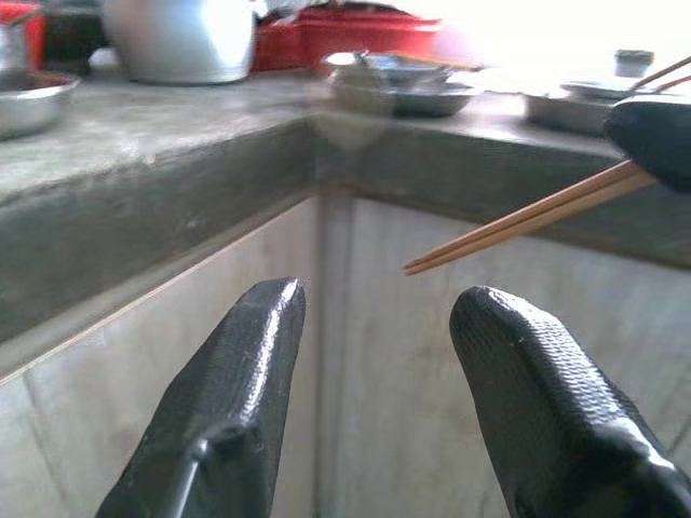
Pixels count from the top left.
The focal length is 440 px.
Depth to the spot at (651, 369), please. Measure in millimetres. 444 mm.
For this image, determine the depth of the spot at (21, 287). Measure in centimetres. 23.1 cm.
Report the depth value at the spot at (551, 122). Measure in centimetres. 44.8 cm.
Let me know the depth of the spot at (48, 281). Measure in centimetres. 24.2 cm.
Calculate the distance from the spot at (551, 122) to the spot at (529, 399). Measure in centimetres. 45.1 cm.
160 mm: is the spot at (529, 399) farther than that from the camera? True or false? False.
